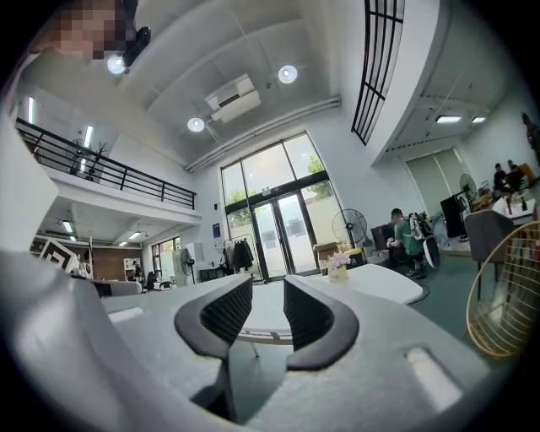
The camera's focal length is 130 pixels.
What is the distance between the camera and the surface at (305,272)?
1. 323 centimetres
2. 2949 centimetres
3. 674 centimetres
4. 1410 centimetres
1
How far off is the surface at (224,273) from the surface at (305,272)?
1. 107 centimetres
2. 159 centimetres
3. 352 centimetres
4. 236 centimetres
4
Can you tell how far the surface at (224,273) is from the camera?
1. 219 centimetres
2. 135 centimetres
3. 578 centimetres
4. 356 centimetres
4
Tell me how far into the scene the surface at (279,202) sits, measured from the camera.
1. 388 centimetres
2. 555 centimetres
1
Estimate the distance that separates the surface at (279,202) and the surface at (257,251).
1. 34 centimetres
2. 15 centimetres
3. 163 centimetres
4. 74 centimetres
3
